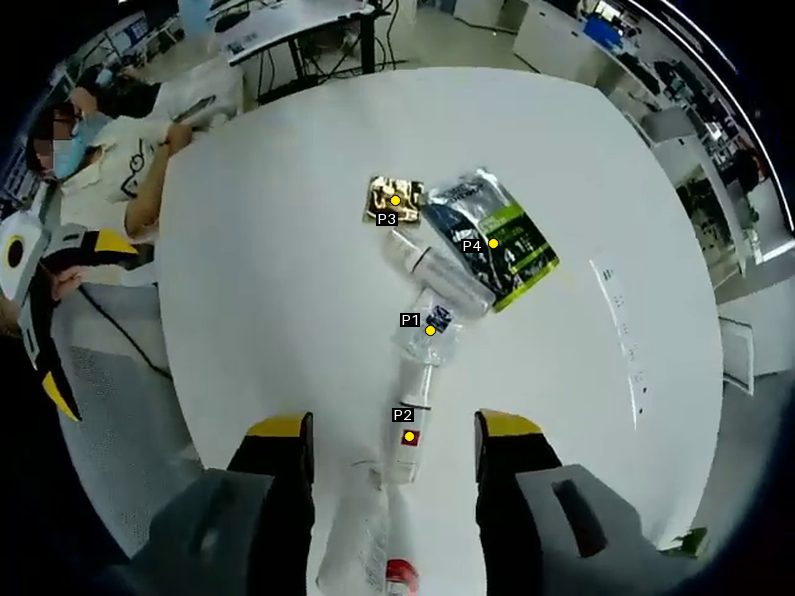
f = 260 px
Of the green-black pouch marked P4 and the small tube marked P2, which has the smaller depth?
The small tube
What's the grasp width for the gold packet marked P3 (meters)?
Around 0.061m
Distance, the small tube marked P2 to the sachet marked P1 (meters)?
Around 0.105m
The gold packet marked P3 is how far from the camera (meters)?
Around 0.290m
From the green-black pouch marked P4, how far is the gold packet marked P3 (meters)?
Around 0.123m
